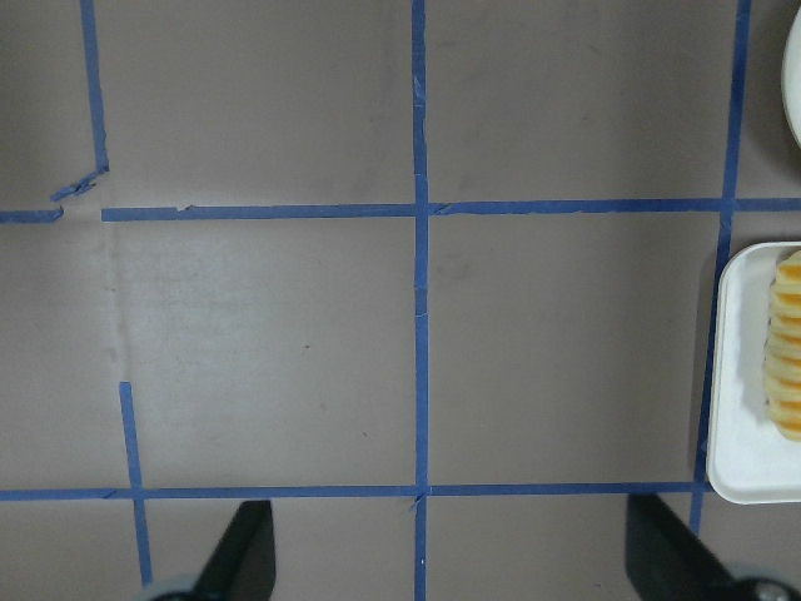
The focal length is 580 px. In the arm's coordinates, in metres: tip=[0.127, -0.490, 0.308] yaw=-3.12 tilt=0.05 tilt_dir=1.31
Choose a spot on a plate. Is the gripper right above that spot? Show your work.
Plate: pixel (752, 462)
Spot straight below the gripper: (424, 317)
Gap right in the picture ≈ 0.279 m
Gap up in the picture ≈ -0.132 m
Picture right, in the arm's axes = (cos(yaw), sin(yaw)) = (cos(-3.12), sin(-3.12)) = (-1.000, -0.022)
Picture up, in the arm's axes = (-sin(yaw), cos(yaw)) = (0.022, -1.000)
Move = gap right * picture right + gap up * picture up = 0.279 * (-1.000, -0.022) + (-0.132) * (0.022, -1.000) = (-0.282, 0.126) m
Goal = tip + move = (0.127, -0.490) + (-0.282, 0.126) = (-0.155, -0.364) m
Length of the move = sqrt((-0.282)^2 + 0.126^2) = 0.309 m
Lined up (within 0.02 m)? 0.309 >= 0.02, so no
